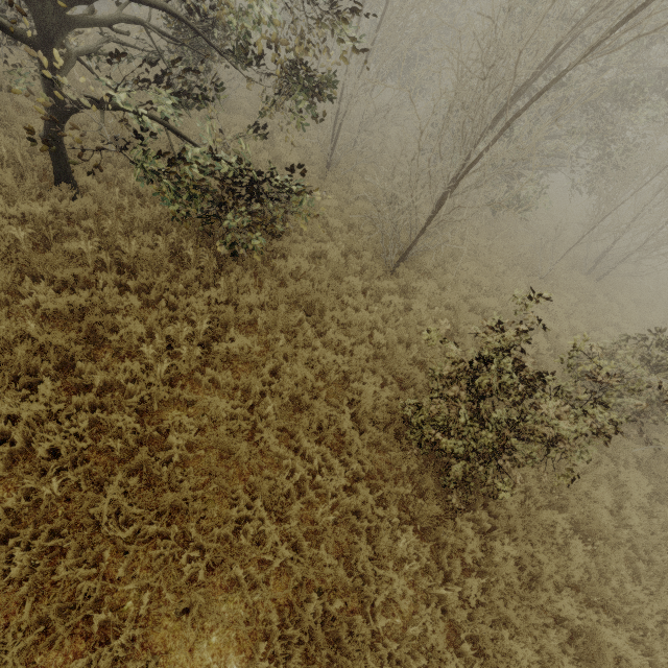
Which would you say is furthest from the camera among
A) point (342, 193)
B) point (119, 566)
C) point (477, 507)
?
point (342, 193)

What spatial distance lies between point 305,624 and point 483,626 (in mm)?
2522

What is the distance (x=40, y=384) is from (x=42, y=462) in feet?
4.48

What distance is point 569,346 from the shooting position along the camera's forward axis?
10453 millimetres

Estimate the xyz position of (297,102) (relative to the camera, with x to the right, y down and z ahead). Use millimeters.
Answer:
(-699, -4486, 6480)

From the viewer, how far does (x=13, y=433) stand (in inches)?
160

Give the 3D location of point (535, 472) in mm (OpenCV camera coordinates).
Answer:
(4145, 2839, 6855)

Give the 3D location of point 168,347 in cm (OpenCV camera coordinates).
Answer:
(-299, 24, 603)

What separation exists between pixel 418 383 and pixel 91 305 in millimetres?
6370

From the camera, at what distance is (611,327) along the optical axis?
42.2ft

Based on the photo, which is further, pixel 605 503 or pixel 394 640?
pixel 605 503

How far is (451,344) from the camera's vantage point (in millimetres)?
4531

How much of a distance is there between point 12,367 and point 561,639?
8.68 metres

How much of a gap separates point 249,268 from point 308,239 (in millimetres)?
2133

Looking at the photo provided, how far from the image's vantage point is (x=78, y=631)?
350cm

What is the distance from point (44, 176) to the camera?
7824 mm

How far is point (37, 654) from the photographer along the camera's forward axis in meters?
3.28

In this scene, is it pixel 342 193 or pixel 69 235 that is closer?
pixel 69 235

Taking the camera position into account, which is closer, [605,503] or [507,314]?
[605,503]

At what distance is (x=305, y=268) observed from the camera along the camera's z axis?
326 inches

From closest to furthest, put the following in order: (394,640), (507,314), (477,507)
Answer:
(394,640) < (477,507) < (507,314)

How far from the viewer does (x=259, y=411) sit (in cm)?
561

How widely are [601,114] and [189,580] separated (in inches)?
629
